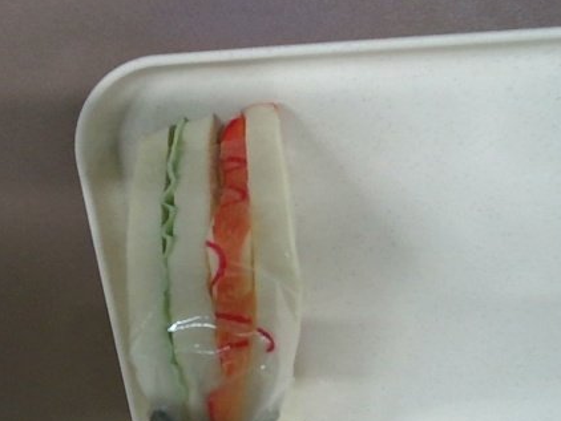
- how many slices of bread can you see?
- there are three slices of bread.
- Check: the spot at pixel (89, 40) nearer than 40cm to camera?
- yes
- How much distance separates the camera from the cream tray at (487, 241)?
- 19.4cm
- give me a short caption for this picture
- wrapped sandwich on a pale tray
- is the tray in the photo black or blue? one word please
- white
- depth of the sandwich at (214, 266)
- 13.3cm
